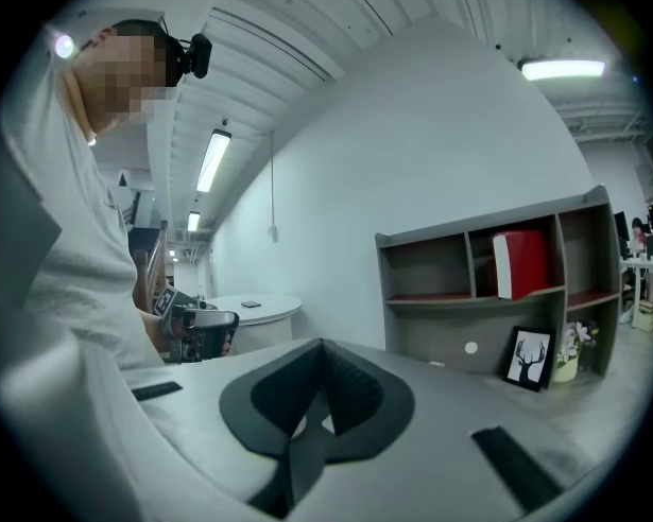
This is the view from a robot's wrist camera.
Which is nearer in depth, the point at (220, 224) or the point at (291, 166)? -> The point at (291, 166) is in front.
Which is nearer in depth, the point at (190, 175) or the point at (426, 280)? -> The point at (426, 280) is in front.
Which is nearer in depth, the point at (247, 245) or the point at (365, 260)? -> The point at (365, 260) is in front.
